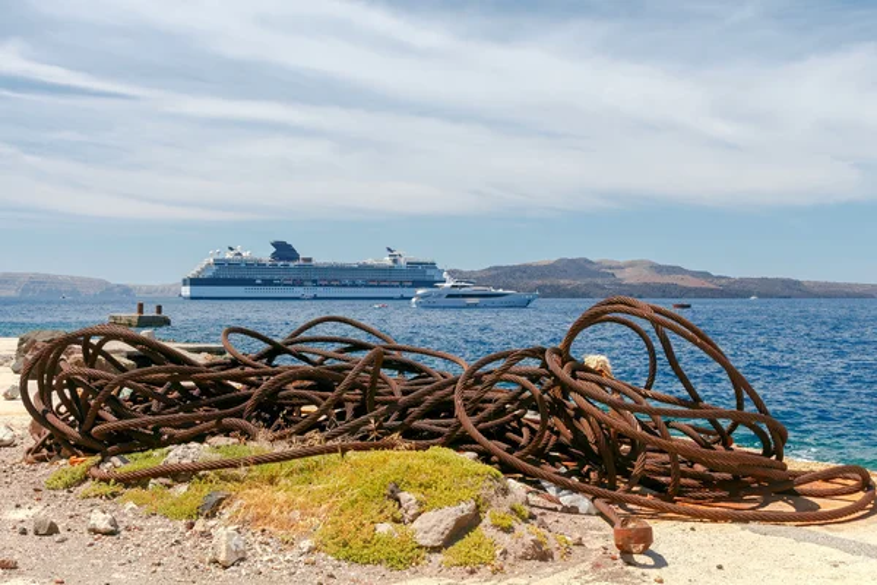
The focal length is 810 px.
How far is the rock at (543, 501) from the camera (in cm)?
480.7
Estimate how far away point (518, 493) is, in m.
4.451
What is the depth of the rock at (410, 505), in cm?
405.1
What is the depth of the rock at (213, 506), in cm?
425.0
